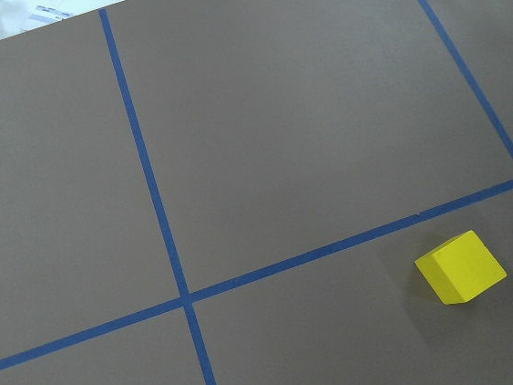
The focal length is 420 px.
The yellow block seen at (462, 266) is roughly 6.5 cm across.
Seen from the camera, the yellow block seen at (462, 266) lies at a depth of 39.8 cm.
